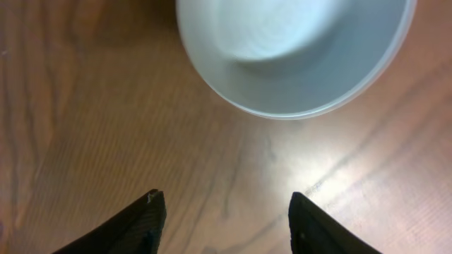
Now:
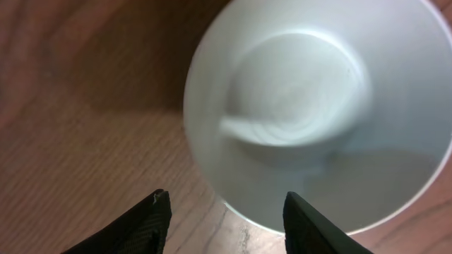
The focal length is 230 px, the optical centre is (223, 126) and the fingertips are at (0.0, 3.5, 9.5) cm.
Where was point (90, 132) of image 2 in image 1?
[124, 90]
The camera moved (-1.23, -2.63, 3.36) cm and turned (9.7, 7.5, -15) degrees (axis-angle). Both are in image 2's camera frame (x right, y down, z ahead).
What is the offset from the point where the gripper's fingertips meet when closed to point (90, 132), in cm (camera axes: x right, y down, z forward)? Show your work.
Match in image 1: (124, 90)
Lens distortion: small
With the camera's turn undone = (124, 90) rotated by (-9.7, -7.5, 15) degrees = (97, 98)
Parallax in y = 98 - 132 = -34 px
Pixels from centre = 98 - 126 = -28 px
Depth = (focal length × move down - pixels from centre × move ahead) / parallax = (230 × (-2.63) - (-28) × 3.36) / (-34) = (-604.9 - (-94.08)) / (-34) = -510.82 / (-34) = 15.0 cm
Right of the camera = (x - centre x) × depth / focal length = (90 - 223) × 15.0 / 230 = -8.7 cm
Down from the camera = (y - centre y) × depth / focal length = (132 - 126) × 15.0 / 230 = 0.4 cm
Offset = (right, down, depth) - fingertips = (-8.7, 0.4, 15.0) - (0.0, 3.5, 9.5) = (-8.7, -3.1, 5.5) cm
Is that point where the fingertips would close? no
